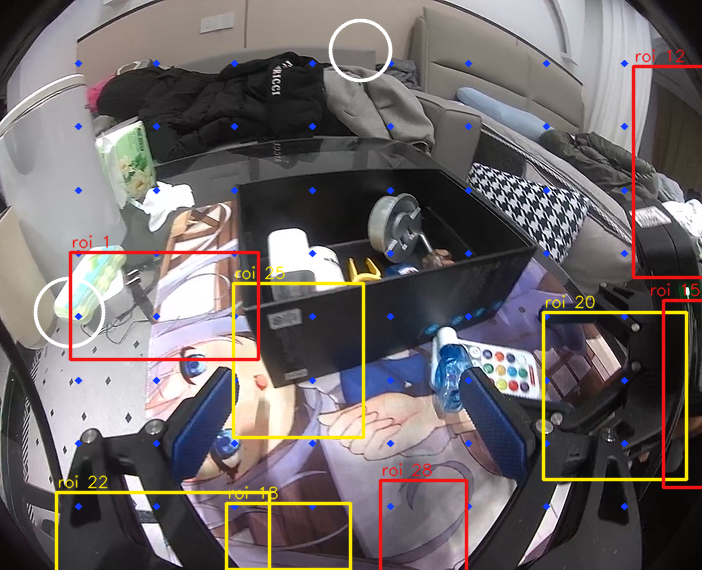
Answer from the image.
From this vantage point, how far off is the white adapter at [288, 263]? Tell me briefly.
15.8 centimeters from the camera.

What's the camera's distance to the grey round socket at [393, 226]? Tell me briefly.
The camera is 20.9 centimeters from the grey round socket at [393, 226].

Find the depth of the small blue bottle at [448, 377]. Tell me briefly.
The depth is 13.2 centimeters.

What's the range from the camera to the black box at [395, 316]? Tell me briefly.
I'd estimate 13.4 centimeters.

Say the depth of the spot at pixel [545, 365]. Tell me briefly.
It's 16.8 centimeters away.

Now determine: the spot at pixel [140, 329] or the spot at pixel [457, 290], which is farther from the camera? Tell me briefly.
The spot at pixel [140, 329] is the more distant one.

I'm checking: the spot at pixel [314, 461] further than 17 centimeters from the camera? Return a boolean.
False

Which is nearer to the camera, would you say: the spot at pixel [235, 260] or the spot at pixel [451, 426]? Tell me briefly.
That would be the spot at pixel [451, 426].

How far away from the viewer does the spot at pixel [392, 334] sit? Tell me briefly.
Its depth is about 14.8 centimeters.

